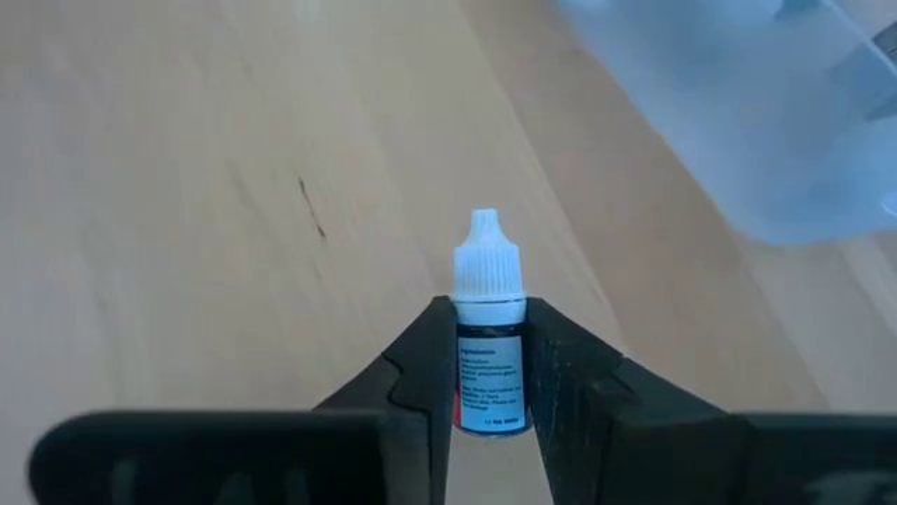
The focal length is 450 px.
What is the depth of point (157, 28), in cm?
15.2
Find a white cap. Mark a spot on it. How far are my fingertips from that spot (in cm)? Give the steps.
Where the fingertips would meet: at (491, 328), depth ≈ 10.9 cm
White cap: at (487, 254), depth ≈ 9.7 cm
Ahead = object depth - fingertip depth = 9.7 - 10.9 = -1.2 cm
Right of the fingertips ≈ -0.2 cm
Down from the fingertips ≈ -1.8 cm
Total distance = √(ahead² + right² + down²) = √((-1.2)² + (-0.2)² + (-1.8)²) = 2.2 cm
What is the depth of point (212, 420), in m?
0.03
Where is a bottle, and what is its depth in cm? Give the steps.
Position in the image: (491, 295)
Edges: (487, 209), (492, 436)
Apparent size = √((492 - 487)² + (436 - 209)²) = 227 px
Real size ≈ 4.9 cm
Distance from the camera = focal length × real size / apparent size = 450 × 4.9 / 227 = 9.7 cm
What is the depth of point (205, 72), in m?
0.15
